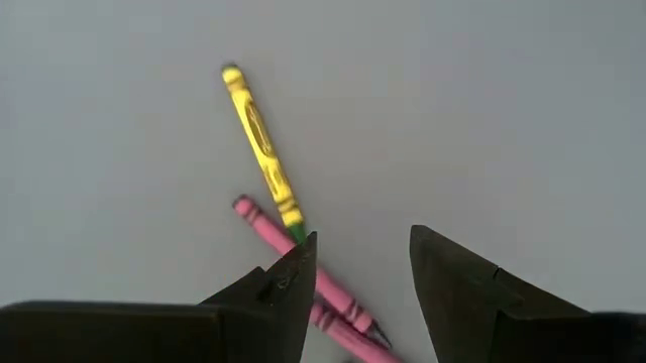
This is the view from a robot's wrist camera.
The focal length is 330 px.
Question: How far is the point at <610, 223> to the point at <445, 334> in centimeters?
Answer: Around 12.0 cm.

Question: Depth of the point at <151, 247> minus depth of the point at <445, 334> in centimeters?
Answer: Around 7.5 cm.

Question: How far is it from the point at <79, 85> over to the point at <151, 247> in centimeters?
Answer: Around 8.9 cm.

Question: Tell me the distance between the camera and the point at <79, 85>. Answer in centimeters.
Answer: Around 16.1 cm.

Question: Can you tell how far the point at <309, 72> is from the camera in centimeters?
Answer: Around 15.6 cm.

